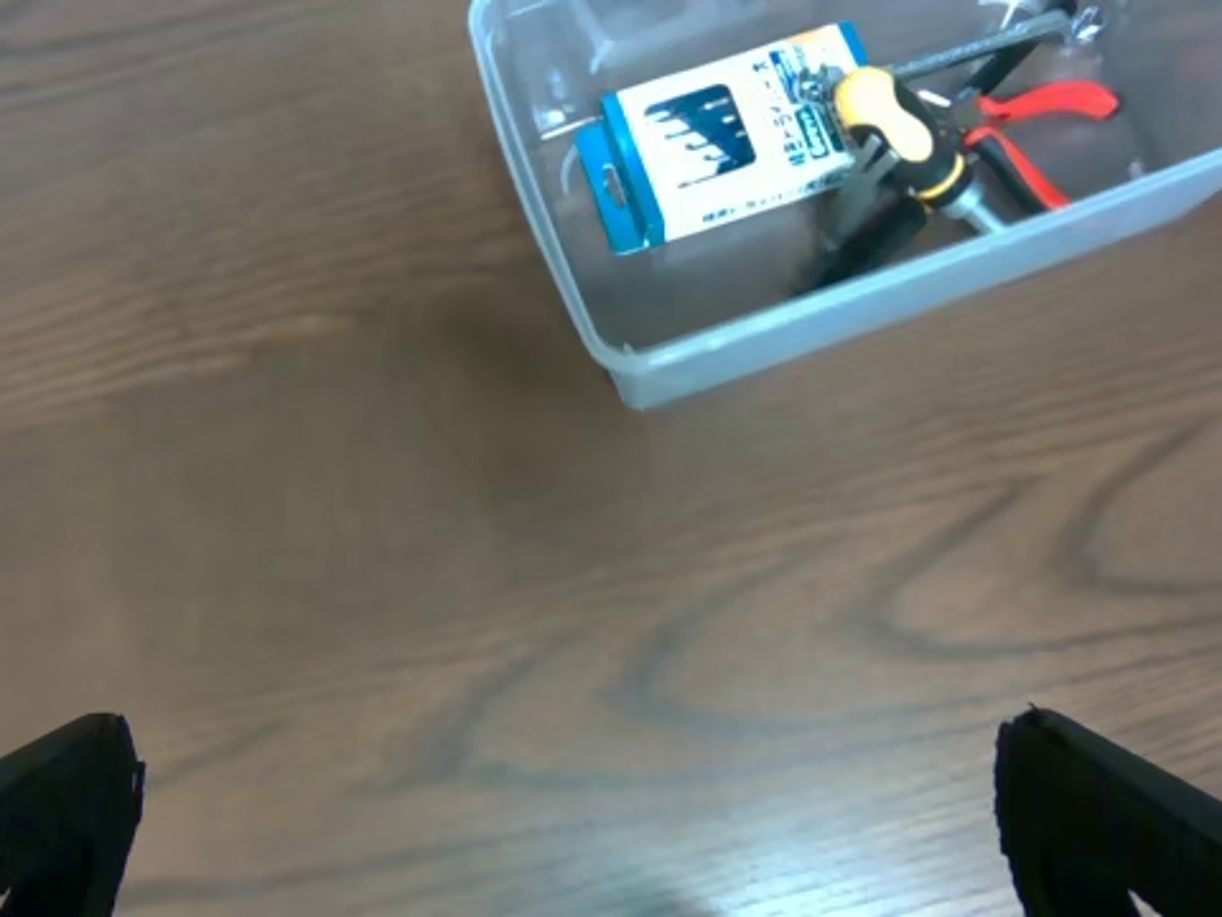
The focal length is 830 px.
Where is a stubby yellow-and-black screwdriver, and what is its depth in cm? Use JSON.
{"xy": [879, 105], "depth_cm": 34.8}
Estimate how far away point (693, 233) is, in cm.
42.1
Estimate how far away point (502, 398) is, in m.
0.409
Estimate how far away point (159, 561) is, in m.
0.404
